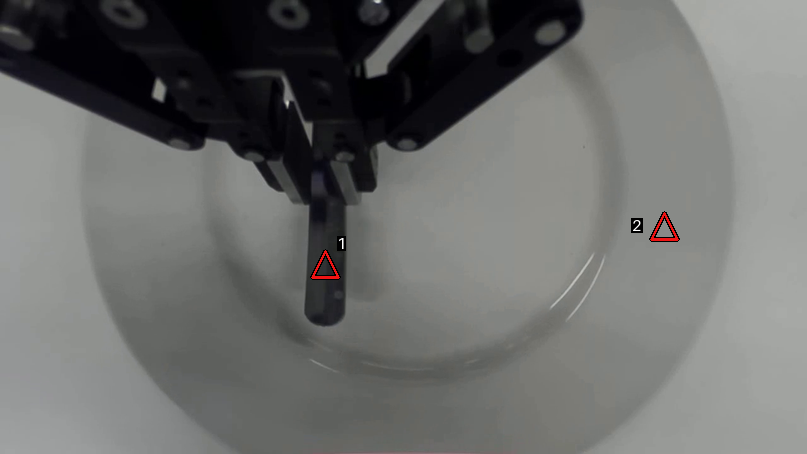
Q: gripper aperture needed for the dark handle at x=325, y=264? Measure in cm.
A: Around 1.4 centimeters.
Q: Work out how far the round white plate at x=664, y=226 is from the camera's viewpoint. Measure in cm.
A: Around 18.1 centimeters.
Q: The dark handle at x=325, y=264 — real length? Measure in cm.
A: Around 5.3 centimeters.
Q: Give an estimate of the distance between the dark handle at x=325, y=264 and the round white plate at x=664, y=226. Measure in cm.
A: Around 14.1 centimeters.
